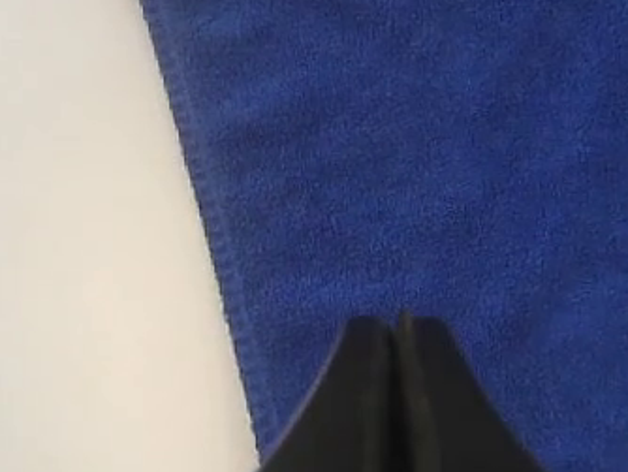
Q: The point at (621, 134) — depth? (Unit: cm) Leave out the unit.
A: 26.5
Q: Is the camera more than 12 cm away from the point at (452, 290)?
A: yes
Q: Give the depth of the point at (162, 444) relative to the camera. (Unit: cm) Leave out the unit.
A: 27.4
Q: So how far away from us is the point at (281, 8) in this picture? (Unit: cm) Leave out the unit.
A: 28.3
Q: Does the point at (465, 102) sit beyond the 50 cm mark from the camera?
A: no
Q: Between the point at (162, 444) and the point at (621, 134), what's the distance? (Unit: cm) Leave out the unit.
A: 15.9
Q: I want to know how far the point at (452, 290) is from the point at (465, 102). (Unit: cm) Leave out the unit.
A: 5.6
